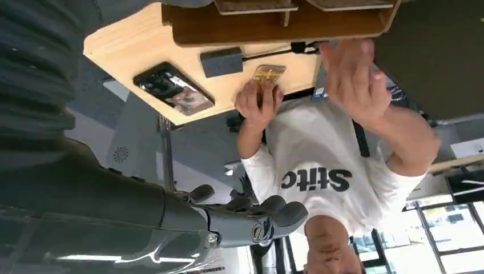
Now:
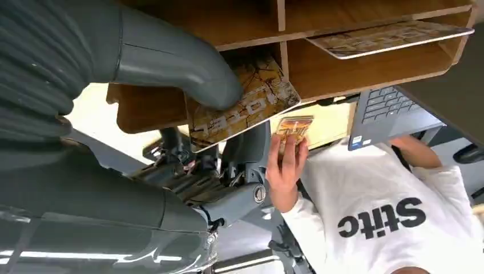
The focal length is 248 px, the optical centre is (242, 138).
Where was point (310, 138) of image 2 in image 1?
[282, 86]
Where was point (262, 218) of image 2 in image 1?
[226, 174]
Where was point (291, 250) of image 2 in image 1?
[251, 200]
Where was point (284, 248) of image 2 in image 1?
[245, 198]
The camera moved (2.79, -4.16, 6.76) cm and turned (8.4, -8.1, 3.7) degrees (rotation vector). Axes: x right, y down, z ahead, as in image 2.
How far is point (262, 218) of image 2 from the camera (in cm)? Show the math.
Match in image 1: (226, 174)
Lens distortion: small
Without the rotation = (226, 174) rotated by (-8.4, 8.1, -3.7) degrees = (265, 212)
Parallax in y = 212 - 218 = -6 px, too small to triangulate
Estimated depth ≈ 354.3 cm
